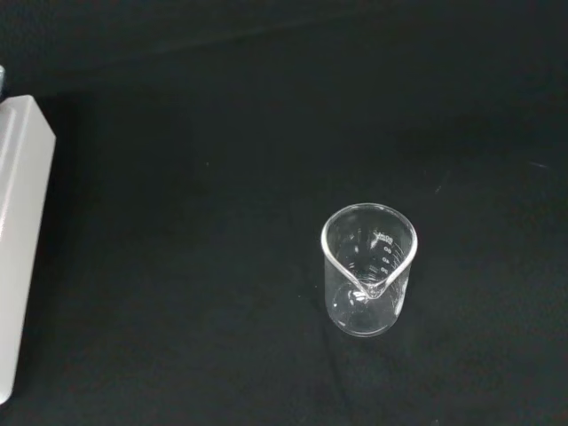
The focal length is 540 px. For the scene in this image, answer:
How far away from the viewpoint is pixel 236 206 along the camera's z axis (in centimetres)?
42.9

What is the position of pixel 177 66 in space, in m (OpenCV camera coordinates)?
(-0.108, -0.147, 0.542)

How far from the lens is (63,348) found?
0.36m

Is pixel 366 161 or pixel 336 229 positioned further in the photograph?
pixel 366 161

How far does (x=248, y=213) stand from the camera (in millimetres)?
424

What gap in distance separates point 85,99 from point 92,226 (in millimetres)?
156

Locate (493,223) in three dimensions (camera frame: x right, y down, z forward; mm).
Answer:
(154, 7, 404)

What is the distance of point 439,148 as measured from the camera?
1.489 ft

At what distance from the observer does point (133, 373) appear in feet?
1.15

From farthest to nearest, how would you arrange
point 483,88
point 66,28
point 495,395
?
1. point 66,28
2. point 483,88
3. point 495,395

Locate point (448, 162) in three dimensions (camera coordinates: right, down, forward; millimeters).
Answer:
(132, -42, 444)

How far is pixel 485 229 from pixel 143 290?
25.2cm

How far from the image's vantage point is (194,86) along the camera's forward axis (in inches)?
20.52

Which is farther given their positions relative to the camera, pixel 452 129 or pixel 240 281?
pixel 452 129

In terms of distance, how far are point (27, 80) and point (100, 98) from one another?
8.7cm

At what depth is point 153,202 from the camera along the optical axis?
1.429 feet

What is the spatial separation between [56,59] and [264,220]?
0.31m

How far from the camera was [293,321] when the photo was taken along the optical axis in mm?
364

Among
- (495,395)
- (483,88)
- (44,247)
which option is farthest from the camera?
(483,88)

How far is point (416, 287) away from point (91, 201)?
0.26 metres

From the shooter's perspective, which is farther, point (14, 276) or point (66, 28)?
point (66, 28)

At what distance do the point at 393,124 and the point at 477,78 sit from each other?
0.327 ft

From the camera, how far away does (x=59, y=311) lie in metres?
0.38
